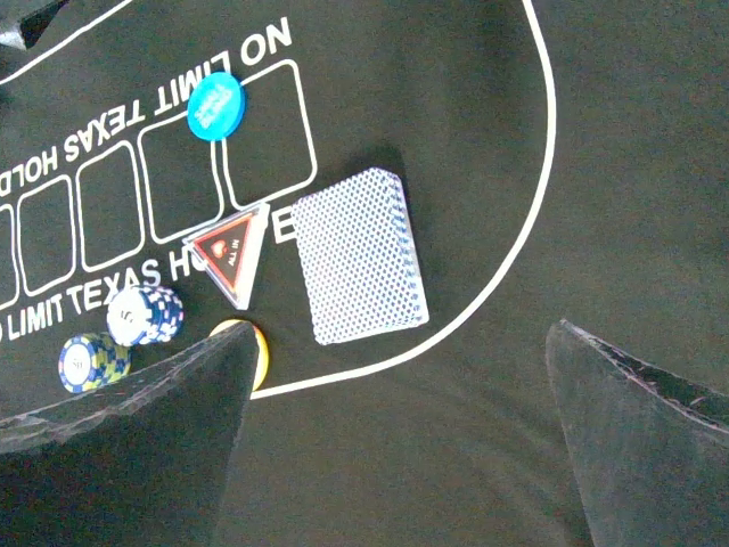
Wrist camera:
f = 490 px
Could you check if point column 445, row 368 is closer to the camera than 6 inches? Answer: no
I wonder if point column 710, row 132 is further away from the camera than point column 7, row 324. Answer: no
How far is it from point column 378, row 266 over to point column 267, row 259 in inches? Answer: 3.7
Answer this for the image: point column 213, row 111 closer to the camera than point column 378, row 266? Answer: no
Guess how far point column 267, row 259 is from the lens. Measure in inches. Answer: 13.1
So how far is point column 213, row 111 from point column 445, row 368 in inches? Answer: 9.7
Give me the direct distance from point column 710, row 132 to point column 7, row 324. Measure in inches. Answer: 21.5
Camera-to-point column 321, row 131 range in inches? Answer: 12.7
